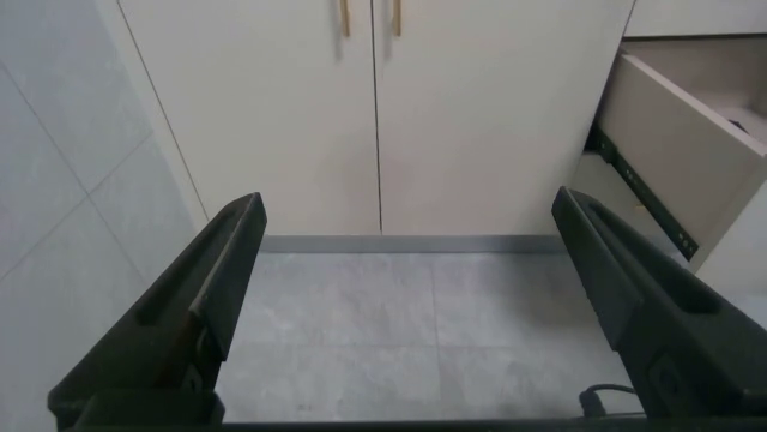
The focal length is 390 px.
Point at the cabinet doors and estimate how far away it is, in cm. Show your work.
Pixel: (368, 108)
Endpoints: (165, 117), (374, 117)
Apparent size = 374 - 165 = 209 px
Physical size ≈ 40.5 cm
Depth = focal length · physical size / apparent size = 390 · 40.5 / 209 = 75.6 cm
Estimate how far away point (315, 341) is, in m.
0.86
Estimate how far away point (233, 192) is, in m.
0.87
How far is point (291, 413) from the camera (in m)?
0.74
